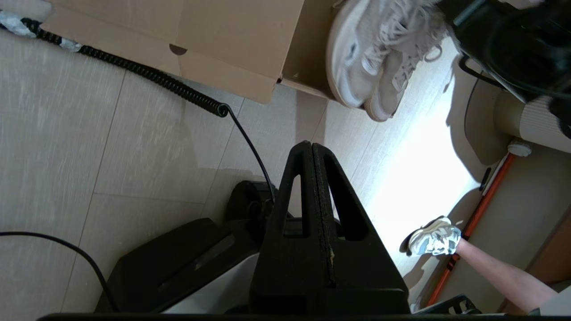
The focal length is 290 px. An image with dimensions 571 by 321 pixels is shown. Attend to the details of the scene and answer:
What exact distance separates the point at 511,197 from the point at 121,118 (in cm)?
166.5

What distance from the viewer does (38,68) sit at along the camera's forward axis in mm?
416

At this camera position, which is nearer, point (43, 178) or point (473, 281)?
point (43, 178)

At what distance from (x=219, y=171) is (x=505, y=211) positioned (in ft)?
4.838

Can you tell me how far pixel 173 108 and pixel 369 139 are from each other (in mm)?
534

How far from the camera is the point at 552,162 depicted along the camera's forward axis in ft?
4.190

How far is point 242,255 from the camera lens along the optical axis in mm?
393

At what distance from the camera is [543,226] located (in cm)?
129.9

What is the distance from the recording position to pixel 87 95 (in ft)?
1.497

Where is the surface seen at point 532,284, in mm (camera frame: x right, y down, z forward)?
(865, 422, 1008)

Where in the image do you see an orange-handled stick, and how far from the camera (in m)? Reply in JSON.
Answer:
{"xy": [481, 209], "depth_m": 1.479}

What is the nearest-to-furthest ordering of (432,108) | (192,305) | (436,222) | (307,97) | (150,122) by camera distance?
1. (192,305)
2. (150,122)
3. (307,97)
4. (432,108)
5. (436,222)

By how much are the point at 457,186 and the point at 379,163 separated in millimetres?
597

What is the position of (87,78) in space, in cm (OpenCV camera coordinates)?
(-30.9, -13.4, 44.7)

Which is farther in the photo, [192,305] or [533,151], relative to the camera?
[533,151]

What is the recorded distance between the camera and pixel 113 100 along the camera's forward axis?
47.7 centimetres

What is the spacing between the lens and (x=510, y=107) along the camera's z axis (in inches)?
43.55

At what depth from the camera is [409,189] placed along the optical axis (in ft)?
3.472
